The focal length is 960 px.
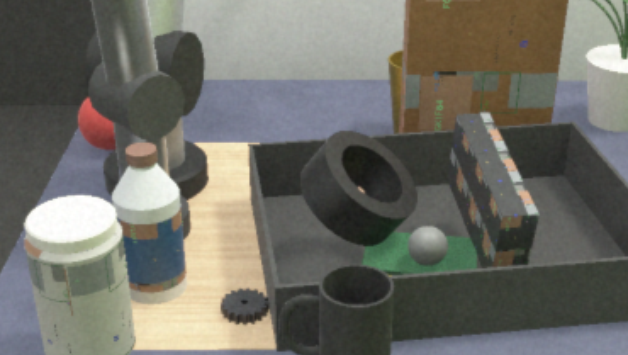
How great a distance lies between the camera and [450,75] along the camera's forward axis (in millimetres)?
1172

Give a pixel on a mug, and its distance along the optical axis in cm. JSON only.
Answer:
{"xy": [348, 328], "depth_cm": 82.8}

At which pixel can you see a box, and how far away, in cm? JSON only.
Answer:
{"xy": [482, 39], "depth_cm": 115.0}

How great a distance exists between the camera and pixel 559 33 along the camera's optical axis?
1.147m

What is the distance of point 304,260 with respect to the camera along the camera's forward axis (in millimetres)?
1053

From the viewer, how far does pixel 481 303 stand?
36.41 inches

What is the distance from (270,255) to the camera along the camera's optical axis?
0.931 meters

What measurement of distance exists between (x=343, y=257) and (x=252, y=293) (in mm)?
125

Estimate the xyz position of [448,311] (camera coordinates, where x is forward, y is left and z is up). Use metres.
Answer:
(0.924, -0.130, -0.129)

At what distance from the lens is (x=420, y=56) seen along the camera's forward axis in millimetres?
1160

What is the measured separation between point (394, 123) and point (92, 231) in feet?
1.907

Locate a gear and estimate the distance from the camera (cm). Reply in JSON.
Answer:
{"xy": [245, 306], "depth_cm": 96.4}

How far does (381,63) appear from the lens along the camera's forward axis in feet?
5.045

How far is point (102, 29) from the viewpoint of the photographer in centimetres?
96.7

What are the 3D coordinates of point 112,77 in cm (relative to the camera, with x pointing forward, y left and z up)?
(99.3, 20.7, 10.3)
